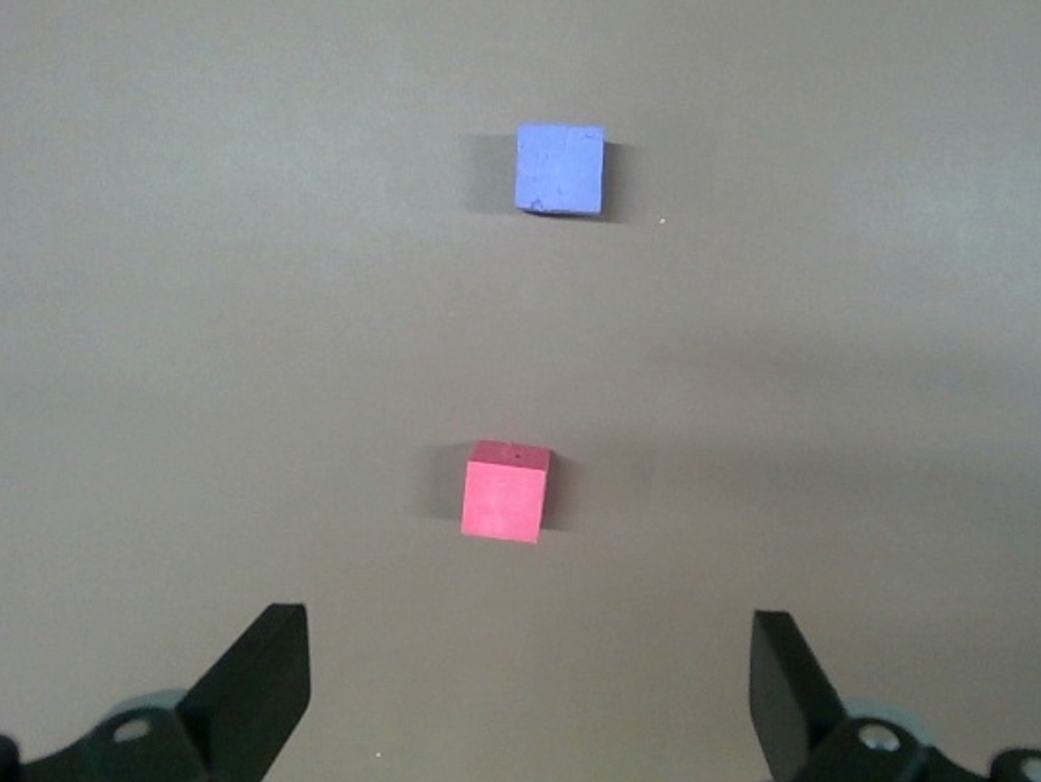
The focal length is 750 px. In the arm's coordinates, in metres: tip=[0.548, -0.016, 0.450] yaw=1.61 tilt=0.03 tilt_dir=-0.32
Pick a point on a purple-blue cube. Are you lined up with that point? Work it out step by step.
Purple-blue cube: pixel (557, 156)
Spot straight below the gripper: (572, 377)
Gap right in the picture ≈ -0.006 m
Gap up in the picture ≈ 0.167 m
Picture right, in the arm's axes = (cos(yaw), sin(yaw)) = (cos(1.61), sin(1.61)) = (-0.039, 0.999)
Picture up, in the arm's axes = (-sin(yaw), cos(yaw)) = (-0.999, -0.039)
Move = gap right × picture right + gap up × picture up = -0.006 × (-0.039, 0.999) + 0.167 × (-0.999, -0.039) = (-0.167, -0.013) m
New position = tip + move = (0.548, -0.016) + (-0.167, -0.013) = (0.381, -0.029) m
Length of the move = √((-0.167)² + (-0.013)²) = 0.168 m
Lined up (within 0.02 m)? 0.168 ≥ 0.02, so no
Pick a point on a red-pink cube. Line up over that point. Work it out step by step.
Red-pink cube: pixel (504, 482)
Spot straight below the gripper: (572, 377)
Gap right in the picture ≈ -0.053 m
Gap up in the picture ≈ -0.072 m
Picture right, in the arm's axes = (cos(yaw), sin(yaw)) = (cos(1.61), sin(1.61)) = (-0.039, 0.999)
Picture up, in the arm's axes = (-sin(yaw), cos(yaw)) = (-0.999, -0.039)
Move = gap right × picture right + gap up × picture up = -0.053 × (-0.039, 0.999) + (-0.072) × (-0.999, -0.039) = (0.074, -0.050) m
New position = tip + move = (0.548, -0.016) + (0.074, -0.050) = (0.622, -0.066) m
Length of the move = √(0.074² + (-0.050)²) = 0.089 m
Lined up before the move (within 0.02 m)? 0.089 ≥ 0.02, so no
